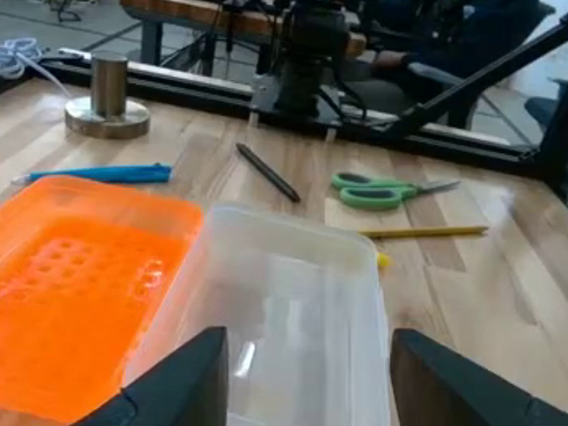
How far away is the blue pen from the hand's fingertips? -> 0.430 metres
